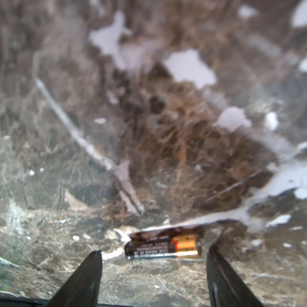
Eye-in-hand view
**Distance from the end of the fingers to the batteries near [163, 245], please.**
Around 1.2cm to the batteries near [163, 245].

